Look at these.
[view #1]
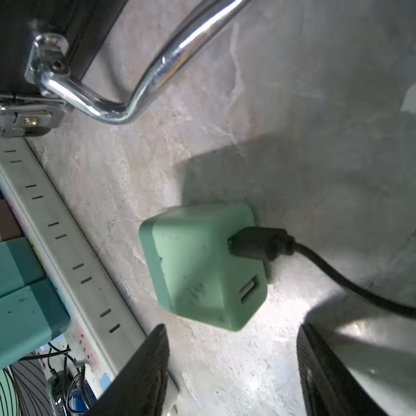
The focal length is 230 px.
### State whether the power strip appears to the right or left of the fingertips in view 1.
left

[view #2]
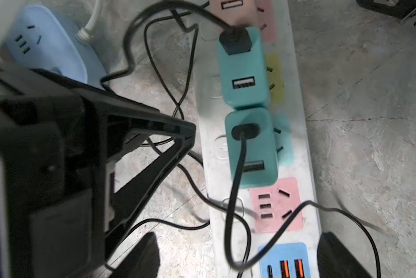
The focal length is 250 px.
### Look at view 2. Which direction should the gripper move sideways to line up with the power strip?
right

